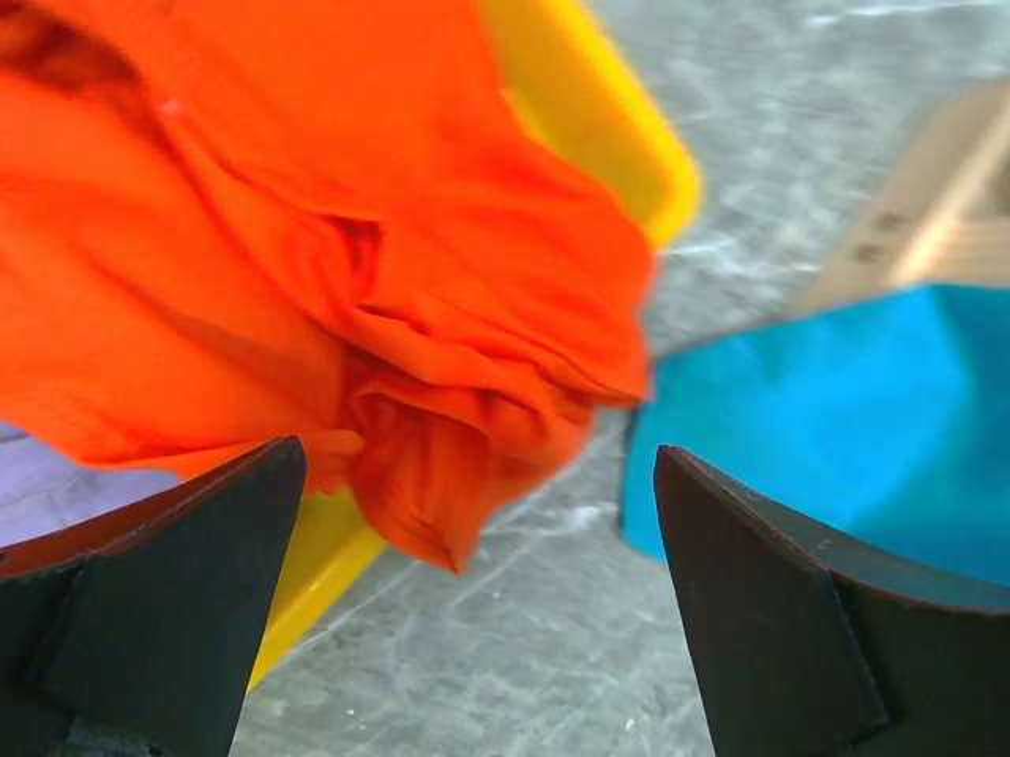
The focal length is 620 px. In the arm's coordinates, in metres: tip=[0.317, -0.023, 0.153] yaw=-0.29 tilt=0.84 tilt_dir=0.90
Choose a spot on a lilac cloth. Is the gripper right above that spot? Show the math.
Lilac cloth: pixel (51, 492)
Going straight down, the gripper lands at: (408, 408)
Offset right in the image ≈ -0.112 m
Offset up in the image ≈ -0.023 m
Image right, in the arm's axes = (cos(yaw), sin(yaw)) = (cos(-0.29), sin(-0.29)) = (0.958, -0.286)
Image up, in the arm's axes = (-sin(yaw), cos(yaw)) = (0.286, 0.958)
Move = offset right × image right + offset up × image up = -0.112 × (0.958, -0.286) + (-0.023) × (0.286, 0.958) = (-0.114, 0.010) m
Goal = tip + move = (0.317, -0.023) + (-0.114, 0.010) = (0.203, -0.013) m
Length of the move = √((-0.114)² + 0.010²) = 0.114 m
Lined up (within 0.02 m)? 0.114 ≥ 0.02, so no
